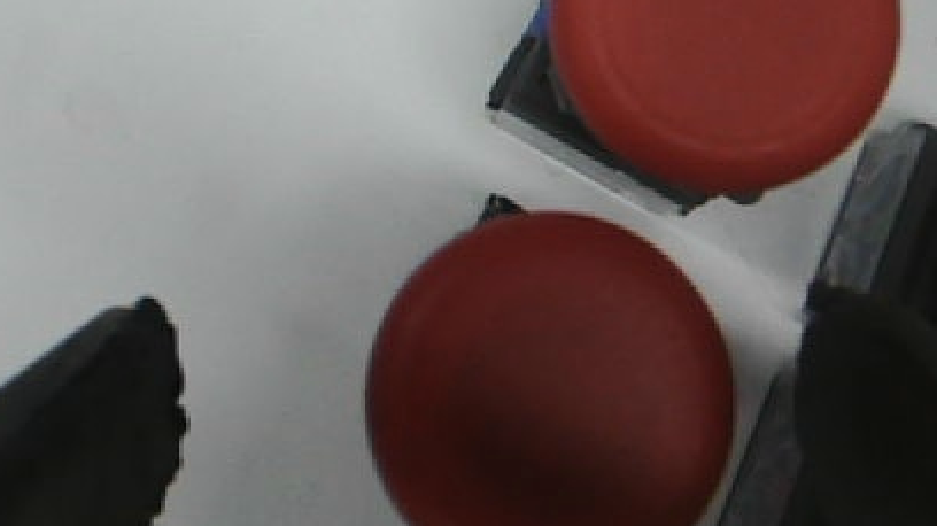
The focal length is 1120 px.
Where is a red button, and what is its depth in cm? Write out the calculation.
Location: (554, 393)
Opposite edges: (368, 403), (731, 403)
Span in the image = 731 − 368 = 363 px
Real span ≈ 3.8 cm
Depth = focal length × real span / span in the image = 1120 × 3.8 / 363 = 11.7 cm
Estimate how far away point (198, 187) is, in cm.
18.9
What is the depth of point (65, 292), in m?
0.186
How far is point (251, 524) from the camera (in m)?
0.184
